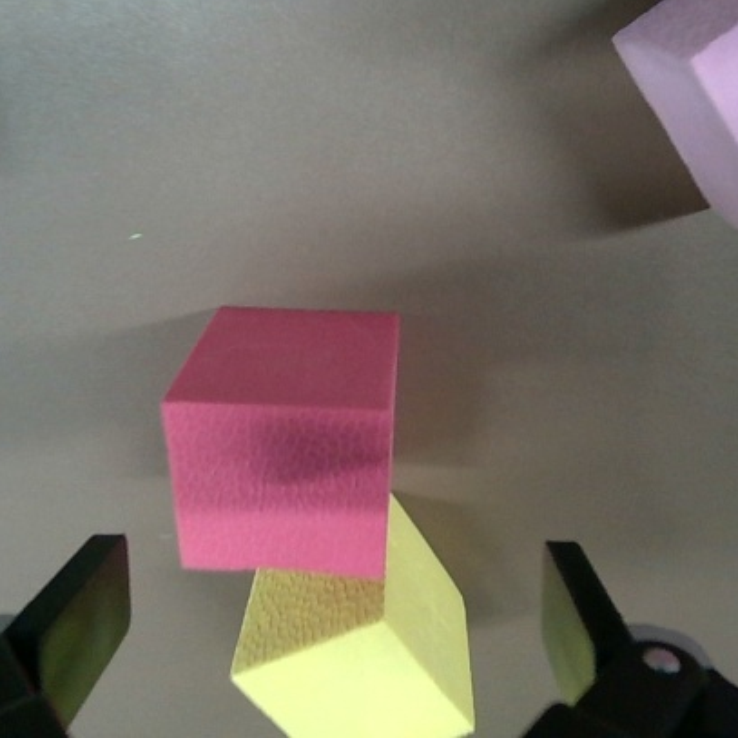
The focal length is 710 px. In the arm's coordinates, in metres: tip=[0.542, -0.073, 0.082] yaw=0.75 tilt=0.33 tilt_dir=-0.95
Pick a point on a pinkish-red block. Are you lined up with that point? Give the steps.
Pinkish-red block: pixel (283, 437)
Going straight down, the gripper lands at: (347, 492)
Error right in the image: about -0.016 m
Error up in the image: about 0.018 m
Image right, in the arm's axes = (cos(yaw), sin(yaw)) = (cos(0.75), sin(0.75)) = (0.732, 0.682)
Image up, in the arm's axes = (-sin(yaw), cos(yaw)) = (-0.682, 0.732)
Move = error right * image right + error up * image up = -0.016 * (0.732, 0.682) + 0.018 * (-0.682, 0.732) = (-0.024, 0.002) m
Target = tip + move = (0.542, -0.073) + (-0.024, 0.002) = (0.518, -0.071) m
Length of the move = sqrt((-0.024)^2 + 0.002^2) = 0.024 m
Lined up (within 0.02 m)? 0.024 >= 0.02, so no
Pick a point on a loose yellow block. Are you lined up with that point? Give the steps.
Loose yellow block: pixel (358, 650)
Going straight down, the gripper lands at: (347, 492)
Error right in the image: about 0.001 m
Error up in the image: about -0.062 m
Image right, in the arm's axes = (cos(yaw), sin(yaw)) = (cos(0.75), sin(0.75)) = (0.732, 0.682)
Image up, in the arm's axes = (-sin(yaw), cos(yaw)) = (-0.682, 0.732)
Move = error right * image right + error up * image up = 0.001 * (0.732, 0.682) + (-0.062) * (-0.682, 0.732) = (0.043, -0.045) m
Target = tip + move = (0.542, -0.073) + (0.043, -0.045) = (0.585, -0.118) m
Length of the move = sqrt(0.043^2 + (-0.045)^2) = 0.062 m
Lined up (within 0.02 m)? 0.062 >= 0.02, so no
